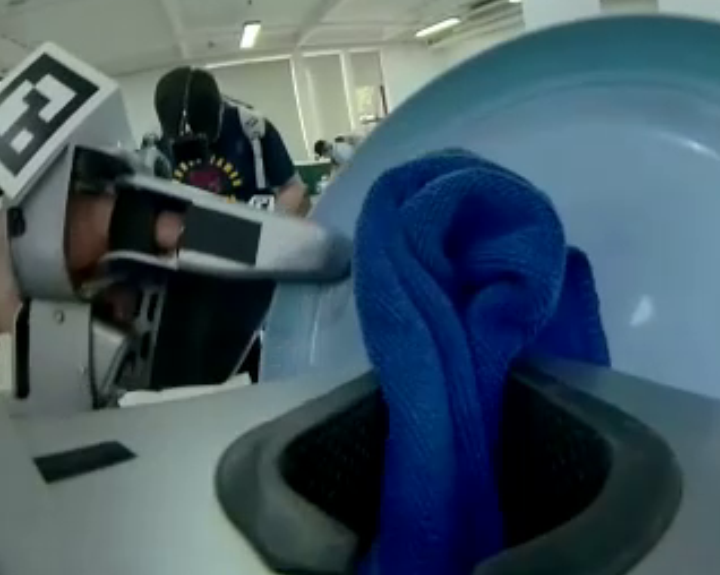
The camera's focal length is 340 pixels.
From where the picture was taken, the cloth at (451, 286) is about 9.4 centimetres away.
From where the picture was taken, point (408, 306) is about 8.8 centimetres away.
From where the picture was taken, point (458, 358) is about 8.7 centimetres away.
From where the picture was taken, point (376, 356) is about 9.0 centimetres away.
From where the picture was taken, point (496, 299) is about 9.0 centimetres away.
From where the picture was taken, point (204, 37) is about 380.8 centimetres away.
